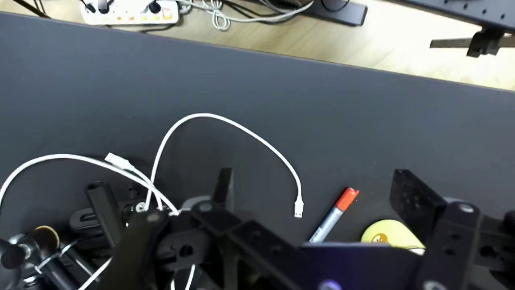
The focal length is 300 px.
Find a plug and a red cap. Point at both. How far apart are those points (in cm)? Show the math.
Plug: pixel (299, 204), depth ≈ 48.4 cm
Red cap: pixel (349, 194), depth ≈ 48.1 cm
Difference in the image plane ≈ 8.3 cm
Depth difference = 48.4 - 48.1 = 0.3 cm
Total distance = √(difference in the image plane² + depth difference²) = √(8.3² + 0.3²) = 8.3 cm
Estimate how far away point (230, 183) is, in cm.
14.1
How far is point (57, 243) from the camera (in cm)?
42.7
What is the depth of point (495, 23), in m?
0.422
